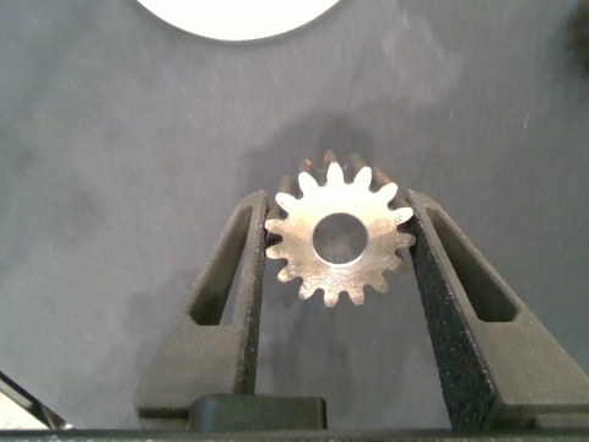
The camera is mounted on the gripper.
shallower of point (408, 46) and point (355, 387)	point (408, 46)
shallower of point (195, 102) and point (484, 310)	point (484, 310)
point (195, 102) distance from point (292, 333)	124 millimeters
